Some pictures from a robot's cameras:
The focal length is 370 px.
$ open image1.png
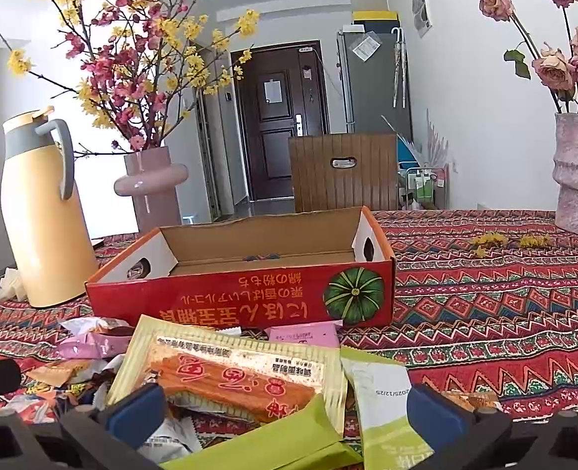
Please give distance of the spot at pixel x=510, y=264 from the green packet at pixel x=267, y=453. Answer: About 44.7 cm.
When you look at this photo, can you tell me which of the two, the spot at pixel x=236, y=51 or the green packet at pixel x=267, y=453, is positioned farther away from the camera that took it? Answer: The spot at pixel x=236, y=51.
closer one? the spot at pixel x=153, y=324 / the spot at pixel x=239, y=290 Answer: The spot at pixel x=153, y=324.
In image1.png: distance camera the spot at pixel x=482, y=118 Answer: About 144.4 cm.
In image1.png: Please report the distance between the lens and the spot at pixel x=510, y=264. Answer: About 46.7 cm.
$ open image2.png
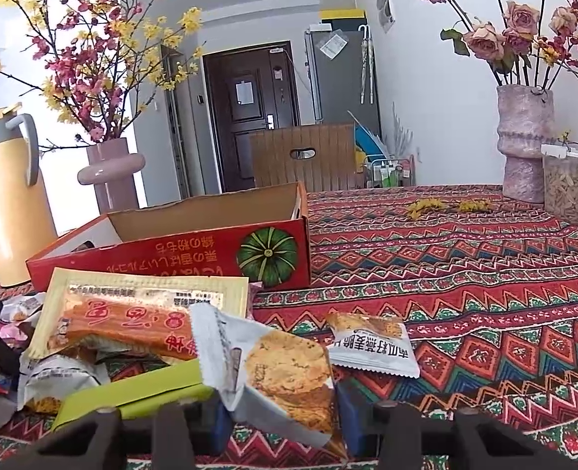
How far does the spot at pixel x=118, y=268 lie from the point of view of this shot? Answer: About 35.6 cm.
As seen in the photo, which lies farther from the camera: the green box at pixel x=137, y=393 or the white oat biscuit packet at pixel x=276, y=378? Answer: The green box.
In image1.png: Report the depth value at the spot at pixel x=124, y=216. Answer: About 306.8 cm.
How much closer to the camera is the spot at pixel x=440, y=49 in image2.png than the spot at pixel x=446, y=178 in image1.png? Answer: 70.9 cm.
